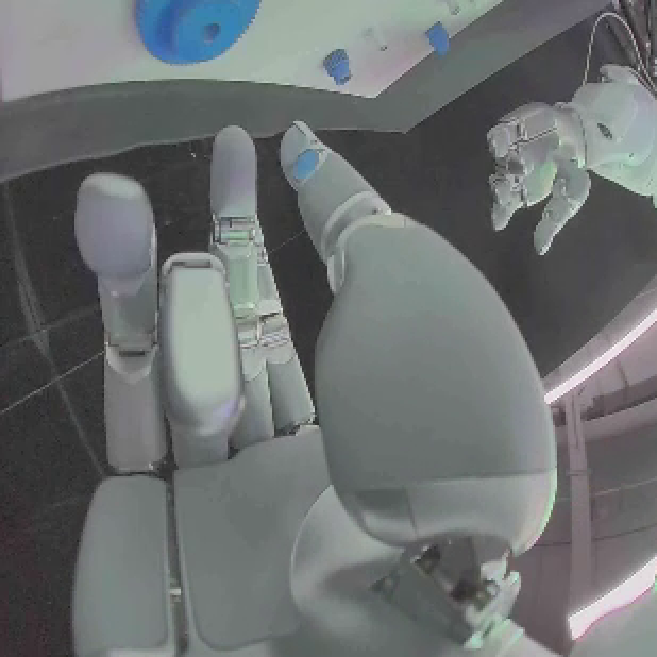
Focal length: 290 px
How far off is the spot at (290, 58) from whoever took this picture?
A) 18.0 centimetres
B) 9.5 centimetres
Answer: A)
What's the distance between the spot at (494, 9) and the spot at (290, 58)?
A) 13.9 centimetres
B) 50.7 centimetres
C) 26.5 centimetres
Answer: C)
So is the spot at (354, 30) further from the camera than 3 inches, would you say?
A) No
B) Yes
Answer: B)
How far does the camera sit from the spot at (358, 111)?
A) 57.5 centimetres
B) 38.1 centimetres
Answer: B)
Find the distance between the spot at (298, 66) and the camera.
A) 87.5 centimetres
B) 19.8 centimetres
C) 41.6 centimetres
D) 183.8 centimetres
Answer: B)
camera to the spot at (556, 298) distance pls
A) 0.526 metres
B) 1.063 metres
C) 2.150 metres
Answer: B)
